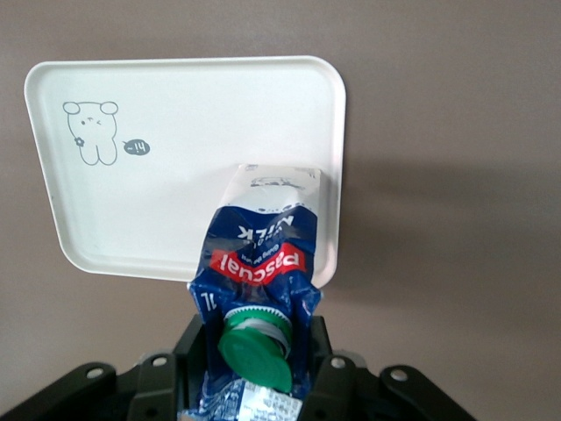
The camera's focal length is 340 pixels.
Question: the surface at 363,201 further than 18 centimeters from cam
Format: JSON
Answer: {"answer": true}

Question: the surface at 154,274 further than 20 centimeters from cam
Format: JSON
Answer: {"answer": true}

Question: the surface at 350,93 further than 38 centimeters from cam
Format: JSON
Answer: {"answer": false}

Question: the surface at 186,253 further than 20 centimeters from cam
Format: JSON
Answer: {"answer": true}

Question: the surface at 208,208 further than 70 centimeters from cam
Format: JSON
Answer: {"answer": false}

Question: the surface at 418,267 further than 20 centimeters from cam
Format: JSON
Answer: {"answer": true}

Question: What is the distance between the camera and the surface at 488,239? In centimetres, please. Format: JSON
Answer: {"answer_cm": 31}

Question: how far the surface at 186,253 from the surface at 208,208
In centimetres, please. Format: JSON
Answer: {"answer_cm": 6}

